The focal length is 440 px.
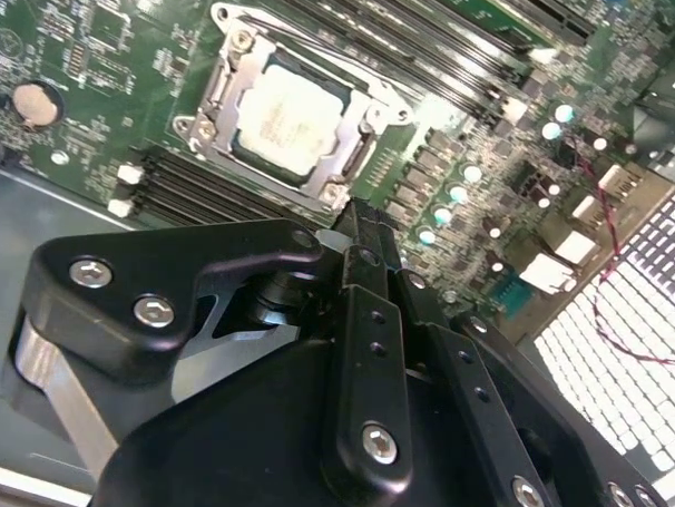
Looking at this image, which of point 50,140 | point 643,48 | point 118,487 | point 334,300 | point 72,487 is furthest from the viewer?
point 50,140

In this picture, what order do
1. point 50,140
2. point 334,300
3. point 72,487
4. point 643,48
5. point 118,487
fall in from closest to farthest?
point 118,487 → point 334,300 → point 72,487 → point 643,48 → point 50,140

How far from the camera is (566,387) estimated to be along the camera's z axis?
8.03 inches

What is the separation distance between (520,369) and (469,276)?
0.16m

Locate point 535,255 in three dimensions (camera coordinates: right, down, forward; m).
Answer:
(0.100, 0.001, 0.223)

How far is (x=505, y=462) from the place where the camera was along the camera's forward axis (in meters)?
0.07

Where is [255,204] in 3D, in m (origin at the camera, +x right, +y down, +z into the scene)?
(-0.044, -0.026, 0.236)

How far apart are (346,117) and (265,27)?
2.09 inches

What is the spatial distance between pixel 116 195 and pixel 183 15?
91 millimetres

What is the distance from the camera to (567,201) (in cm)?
23.0

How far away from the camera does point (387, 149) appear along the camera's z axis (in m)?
0.22

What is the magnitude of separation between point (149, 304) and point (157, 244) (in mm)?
17

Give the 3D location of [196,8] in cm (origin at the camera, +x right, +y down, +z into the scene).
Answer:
(-6.2, -10.9, 19.3)

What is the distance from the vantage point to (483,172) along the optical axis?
0.23 meters

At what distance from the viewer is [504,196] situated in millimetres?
234

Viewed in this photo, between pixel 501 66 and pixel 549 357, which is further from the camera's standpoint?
pixel 549 357

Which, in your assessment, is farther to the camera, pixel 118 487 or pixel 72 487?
pixel 72 487

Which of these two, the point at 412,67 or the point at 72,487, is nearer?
the point at 72,487

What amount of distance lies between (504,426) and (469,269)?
18.7 centimetres

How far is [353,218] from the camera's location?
0.15m

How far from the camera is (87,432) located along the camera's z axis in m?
0.06

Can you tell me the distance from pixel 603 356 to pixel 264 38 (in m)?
0.20

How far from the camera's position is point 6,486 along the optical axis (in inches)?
4.77
